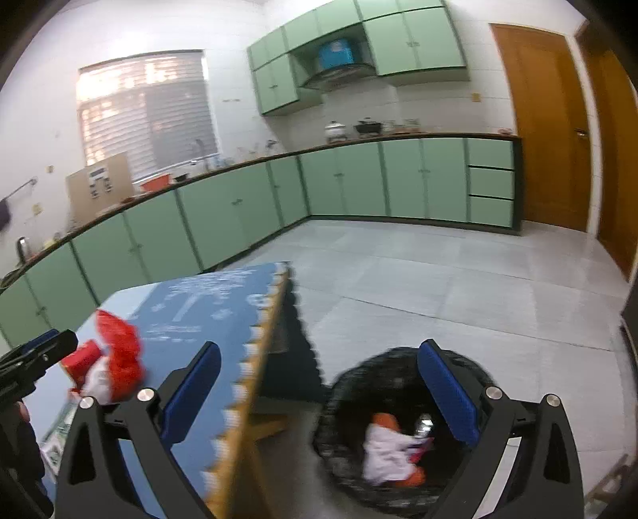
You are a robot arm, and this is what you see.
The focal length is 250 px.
**Question:** Estimate the camera's range to the white tissue at (x=387, y=455). Use m. Reply in plain English. Don't guess: give "n/a" if it isn't shown.
**Answer:** Roughly 0.369 m from the viewpoint.

**Question:** If you stretched a string from the spot at pixel (x=227, y=422) straight to the spot at pixel (x=115, y=332), how long would it be, in m? Reply in plain English.
**Answer:** About 0.174 m.

